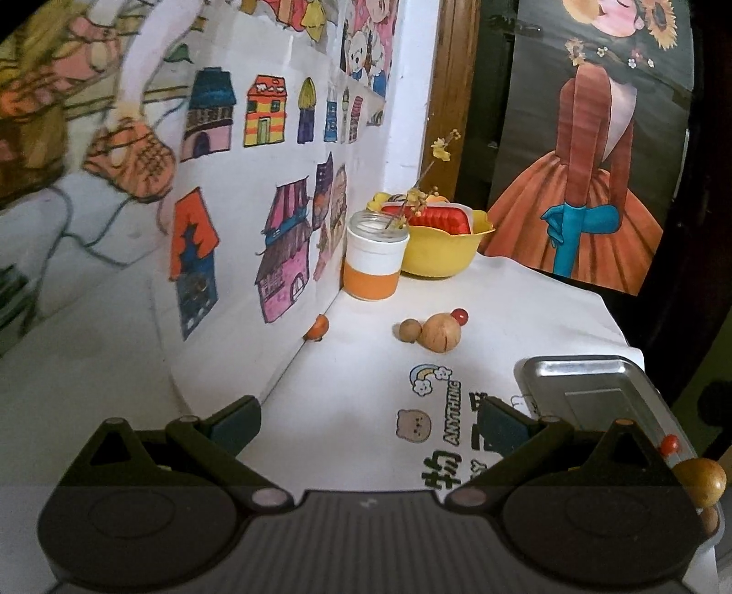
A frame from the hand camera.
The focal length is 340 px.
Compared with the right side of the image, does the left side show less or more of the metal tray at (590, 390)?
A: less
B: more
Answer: A
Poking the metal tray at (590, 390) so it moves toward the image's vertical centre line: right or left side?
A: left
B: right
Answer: B
